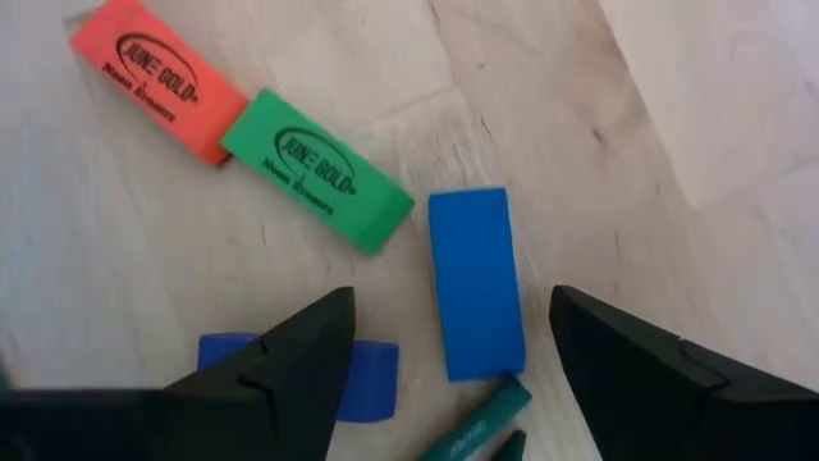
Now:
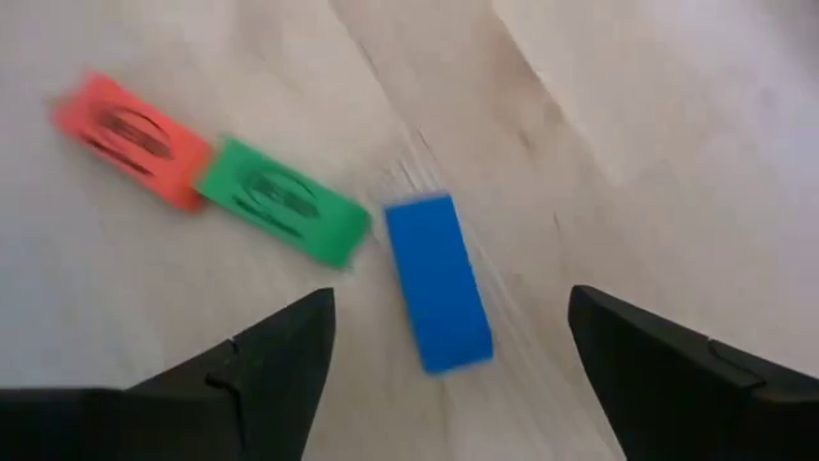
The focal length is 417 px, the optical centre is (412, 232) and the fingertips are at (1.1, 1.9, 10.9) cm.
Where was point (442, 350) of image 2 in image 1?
[468, 359]
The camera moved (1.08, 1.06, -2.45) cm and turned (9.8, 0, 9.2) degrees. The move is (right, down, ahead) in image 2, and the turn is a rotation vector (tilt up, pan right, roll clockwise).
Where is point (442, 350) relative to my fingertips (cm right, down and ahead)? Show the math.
Same point in image 1: (468, 359)
Lens distortion: small
Corrected for the turn = (468, 359) rotated by (-9.8, 0, -9.2) degrees = (499, 430)
Disparity in y = 430 - 350 = 80 px
Pixels from centre = 430 - 232 = 198 px
Depth = (focal length * move down - pixels from centre * move ahead) / disparity = (417 * 1.06 - 198 * (-2.45)) / 80 = (442.02 - (-485.1)) / 80 = 927.12 / 80 = 11.6 cm
Right of the camera = (x - centre x) * depth / focal length = (442 - 412) * 11.6 / 417 = 0.8 cm
Down from the camera = (y - centre y) * depth / focal length = (350 - 232) * 11.6 / 417 = 3.3 cm
Offset = (right, down, depth) - fingertips = (0.8, 3.3, 11.6) - (1.1, 1.9, 10.9) = (-0.3, 1.4, 0.7) cm
Between the fingers? maybe
